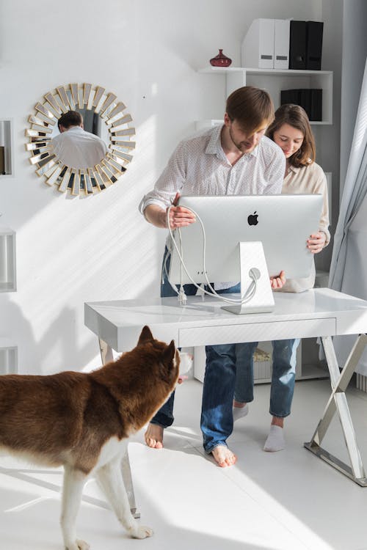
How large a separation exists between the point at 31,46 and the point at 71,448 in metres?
2.35

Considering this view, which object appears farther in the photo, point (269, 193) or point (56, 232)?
point (56, 232)

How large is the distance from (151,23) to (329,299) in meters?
1.95

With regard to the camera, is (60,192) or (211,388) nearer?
(211,388)

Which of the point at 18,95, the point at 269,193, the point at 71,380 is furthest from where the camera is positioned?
the point at 18,95

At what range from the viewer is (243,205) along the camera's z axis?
2373 mm

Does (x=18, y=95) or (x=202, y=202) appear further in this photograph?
(x=18, y=95)

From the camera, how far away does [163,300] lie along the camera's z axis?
2703mm

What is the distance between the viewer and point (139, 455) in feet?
9.87

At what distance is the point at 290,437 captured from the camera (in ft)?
10.6

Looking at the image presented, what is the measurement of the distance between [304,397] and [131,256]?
1.20 metres

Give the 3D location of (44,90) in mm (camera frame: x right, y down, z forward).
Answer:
(-708, -940, 3695)

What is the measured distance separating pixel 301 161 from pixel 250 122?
74 centimetres

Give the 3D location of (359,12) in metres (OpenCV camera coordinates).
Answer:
(0.91, -1.37, 3.77)

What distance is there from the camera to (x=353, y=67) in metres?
3.81

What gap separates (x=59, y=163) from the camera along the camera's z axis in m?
3.79

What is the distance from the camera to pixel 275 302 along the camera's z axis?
2701 mm

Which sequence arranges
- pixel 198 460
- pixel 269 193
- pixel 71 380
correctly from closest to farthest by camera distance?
pixel 71 380
pixel 269 193
pixel 198 460

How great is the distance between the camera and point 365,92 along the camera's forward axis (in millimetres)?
3562

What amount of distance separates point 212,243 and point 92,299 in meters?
1.62

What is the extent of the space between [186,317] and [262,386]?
1722 mm

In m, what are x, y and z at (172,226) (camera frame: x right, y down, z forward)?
(-0.03, -0.16, 2.35)

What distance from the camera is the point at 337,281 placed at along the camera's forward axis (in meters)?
3.86
